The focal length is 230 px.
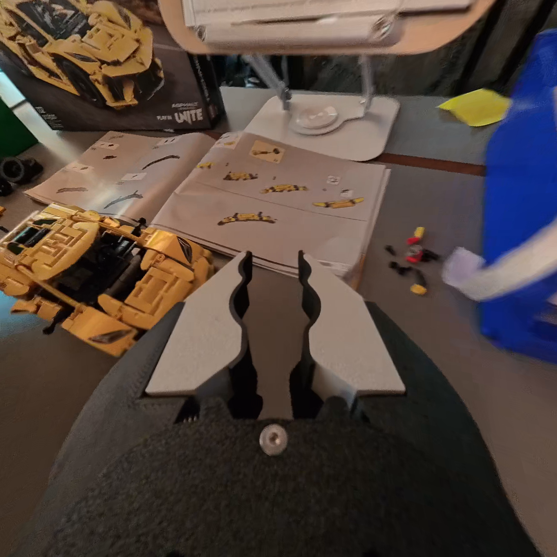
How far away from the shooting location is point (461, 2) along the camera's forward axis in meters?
0.176

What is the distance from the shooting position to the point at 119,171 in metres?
0.385

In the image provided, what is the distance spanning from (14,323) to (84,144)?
14.78 inches

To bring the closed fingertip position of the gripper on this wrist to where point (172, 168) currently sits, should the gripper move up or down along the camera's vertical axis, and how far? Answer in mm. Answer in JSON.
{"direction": "up", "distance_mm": 145}

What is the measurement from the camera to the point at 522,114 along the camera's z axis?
21.7 centimetres

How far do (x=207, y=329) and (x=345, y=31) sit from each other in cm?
27.2

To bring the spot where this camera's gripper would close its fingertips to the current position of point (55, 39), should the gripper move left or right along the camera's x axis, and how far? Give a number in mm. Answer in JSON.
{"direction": "left", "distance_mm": 337}

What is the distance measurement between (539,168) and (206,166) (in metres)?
0.337

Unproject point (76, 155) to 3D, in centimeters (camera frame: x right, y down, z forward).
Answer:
(-38.1, -23.1, 44.0)

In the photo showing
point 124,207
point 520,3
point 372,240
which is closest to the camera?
point 372,240

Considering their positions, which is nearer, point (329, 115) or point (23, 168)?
point (329, 115)

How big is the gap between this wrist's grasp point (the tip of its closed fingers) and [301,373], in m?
0.108

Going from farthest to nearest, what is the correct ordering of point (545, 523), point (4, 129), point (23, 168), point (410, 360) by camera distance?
point (4, 129) > point (23, 168) > point (545, 523) > point (410, 360)

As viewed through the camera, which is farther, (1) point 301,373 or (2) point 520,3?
(2) point 520,3

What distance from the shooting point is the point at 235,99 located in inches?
18.15

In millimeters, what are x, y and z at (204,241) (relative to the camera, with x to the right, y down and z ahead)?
(-87, -43, 273)

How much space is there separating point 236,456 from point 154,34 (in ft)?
1.599

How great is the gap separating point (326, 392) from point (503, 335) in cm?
16.7

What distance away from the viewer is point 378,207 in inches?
10.89

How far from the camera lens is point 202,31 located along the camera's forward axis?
0.254 metres

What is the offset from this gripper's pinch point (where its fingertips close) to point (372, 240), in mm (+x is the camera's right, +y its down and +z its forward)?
(103, -26, 102)

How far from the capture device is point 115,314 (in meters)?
0.201

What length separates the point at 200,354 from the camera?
0.073 m

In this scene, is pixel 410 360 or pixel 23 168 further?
pixel 23 168

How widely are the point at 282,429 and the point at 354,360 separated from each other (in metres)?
0.030

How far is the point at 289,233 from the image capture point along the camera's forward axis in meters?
0.273

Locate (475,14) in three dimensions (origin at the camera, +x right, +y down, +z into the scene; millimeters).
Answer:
(151, -202, 179)
